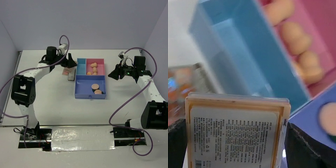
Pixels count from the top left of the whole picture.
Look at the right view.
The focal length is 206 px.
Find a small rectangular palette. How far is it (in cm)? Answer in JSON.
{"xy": [236, 139], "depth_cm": 13.9}
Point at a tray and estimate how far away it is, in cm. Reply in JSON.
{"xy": [203, 20], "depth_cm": 23.4}
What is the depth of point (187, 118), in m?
0.135
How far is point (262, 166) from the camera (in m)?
0.148
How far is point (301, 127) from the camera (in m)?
0.341
